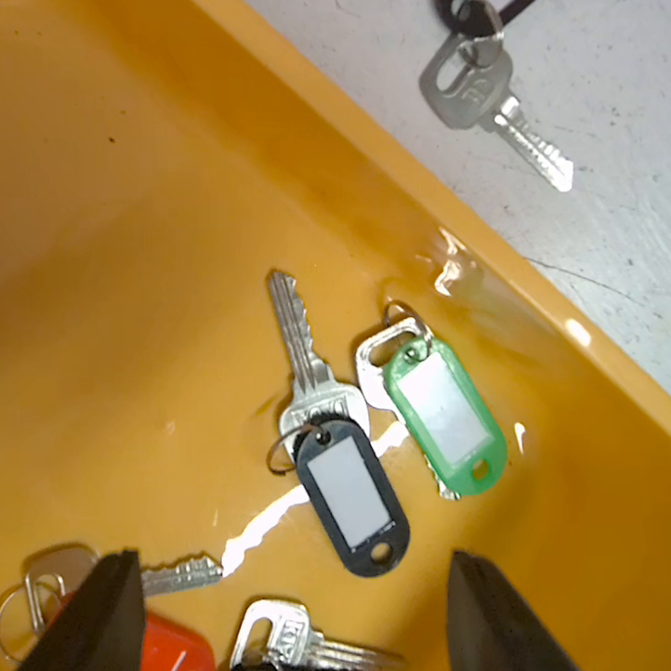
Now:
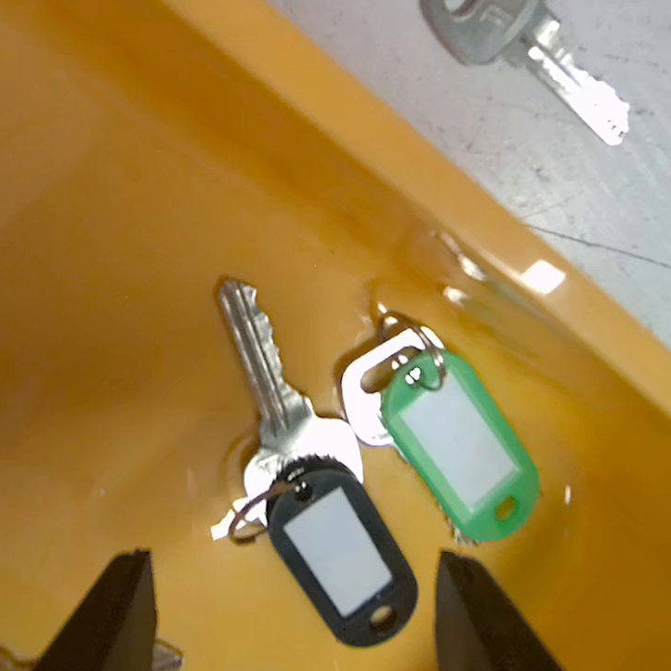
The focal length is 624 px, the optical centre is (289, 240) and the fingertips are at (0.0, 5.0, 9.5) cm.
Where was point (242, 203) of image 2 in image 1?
[289, 217]
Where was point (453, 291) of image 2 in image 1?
[442, 287]
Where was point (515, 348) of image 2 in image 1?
[490, 336]
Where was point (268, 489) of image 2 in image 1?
[296, 432]
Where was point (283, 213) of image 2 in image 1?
[318, 225]
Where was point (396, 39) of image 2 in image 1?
[402, 108]
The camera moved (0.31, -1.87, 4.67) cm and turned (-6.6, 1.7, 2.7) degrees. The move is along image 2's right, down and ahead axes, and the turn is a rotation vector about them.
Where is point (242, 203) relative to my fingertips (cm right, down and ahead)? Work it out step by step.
Same point in image 1: (289, 217)
Lens distortion: small
With the camera's turn undone = (289, 217) rotated by (6.6, -1.7, -2.7) degrees = (268, 145)
Parallax in y = 145 - 203 = -58 px
Pixels from centre = 145 - 240 = -95 px
Depth = (focal length × move down - pixels from centre × move ahead) / parallax = (624 × (-1.87) - (-95) × 4.67) / (-58) = (-1166.88 - (-443.65)) / (-58) = -723.23 / (-58) = 12.5 cm
Right of the camera = (x - centre x) × depth / focal length = (242 - 289) × 12.5 / 624 = -0.9 cm
Down from the camera = (y - centre y) × depth / focal length = (203 - 240) × 12.5 / 624 = -0.7 cm
Offset = (right, down, depth) - fingertips = (-0.9, -0.7, 12.5) - (0.0, 5.0, 9.5) = (-0.9, -5.7, 3.0) cm
Between the fingers? no
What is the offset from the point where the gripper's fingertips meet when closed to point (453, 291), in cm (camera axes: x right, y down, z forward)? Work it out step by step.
Same point in image 1: (442, 287)
Lens distortion: small
With the camera's turn undone = (442, 287) rotated by (6.6, -1.7, -2.7) degrees = (423, 208)
Parallax in y = 208 - 291 = -83 px
Pixels from centre = 208 - 240 = -32 px
Depth = (focal length × move down - pixels from centre × move ahead) / parallax = (624 × (-1.87) - (-32) × 4.67) / (-83) = (-1166.88 - (-149.44)) / (-83) = -1017.44 / (-83) = 12.3 cm
Right of the camera = (x - centre x) × depth / focal length = (453 - 289) × 12.3 / 624 = 3.2 cm
Down from the camera = (y - centre y) × depth / focal length = (291 - 240) × 12.3 / 624 = 1.0 cm
Offset = (right, down, depth) - fingertips = (3.2, 1.0, 12.3) - (0.0, 5.0, 9.5) = (3.2, -4.0, 2.8) cm
Between the fingers? no
